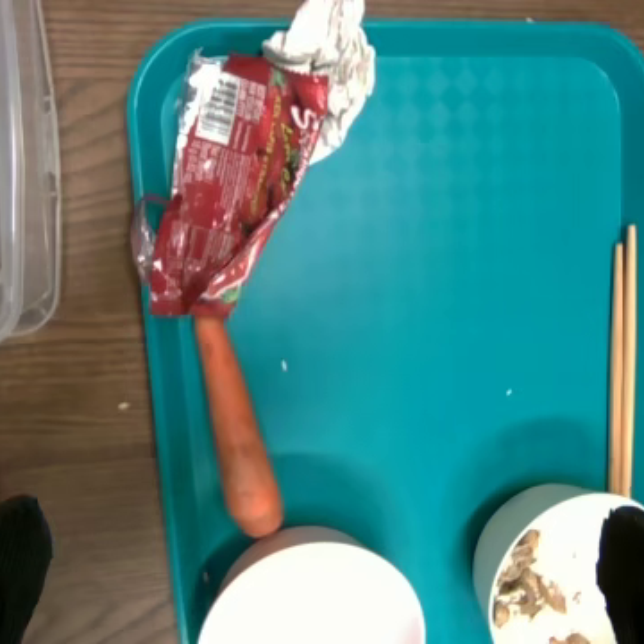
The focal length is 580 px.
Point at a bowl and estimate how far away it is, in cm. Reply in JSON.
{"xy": [313, 591], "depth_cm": 30.1}
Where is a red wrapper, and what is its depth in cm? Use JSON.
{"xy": [262, 106], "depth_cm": 28.0}
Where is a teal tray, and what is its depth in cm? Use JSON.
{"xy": [424, 301], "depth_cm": 34.1}
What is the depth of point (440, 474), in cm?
35.5
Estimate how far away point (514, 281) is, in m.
0.351
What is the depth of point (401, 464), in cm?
34.9
